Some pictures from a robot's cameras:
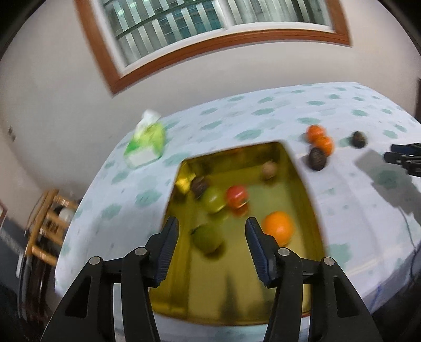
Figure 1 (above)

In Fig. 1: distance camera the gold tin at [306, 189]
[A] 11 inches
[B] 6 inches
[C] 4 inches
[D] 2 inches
B

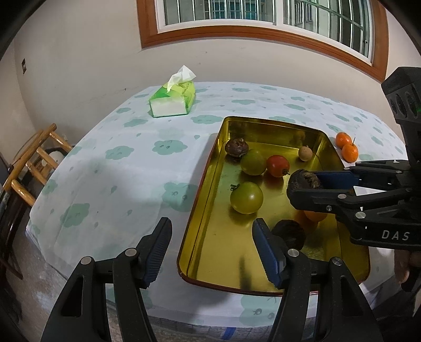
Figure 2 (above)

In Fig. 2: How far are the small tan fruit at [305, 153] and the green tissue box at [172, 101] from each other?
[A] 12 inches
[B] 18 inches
A

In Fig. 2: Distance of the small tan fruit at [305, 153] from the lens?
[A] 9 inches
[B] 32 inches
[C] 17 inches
A

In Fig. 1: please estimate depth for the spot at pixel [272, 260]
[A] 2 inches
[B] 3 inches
B

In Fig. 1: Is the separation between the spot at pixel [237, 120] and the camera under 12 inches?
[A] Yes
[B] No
B

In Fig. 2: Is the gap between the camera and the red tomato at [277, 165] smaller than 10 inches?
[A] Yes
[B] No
A

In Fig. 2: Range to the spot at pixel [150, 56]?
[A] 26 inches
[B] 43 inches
A

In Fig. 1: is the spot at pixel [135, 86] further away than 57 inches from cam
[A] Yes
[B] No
B

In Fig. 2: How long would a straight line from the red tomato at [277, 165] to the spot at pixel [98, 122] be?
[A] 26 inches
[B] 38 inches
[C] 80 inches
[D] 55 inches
D

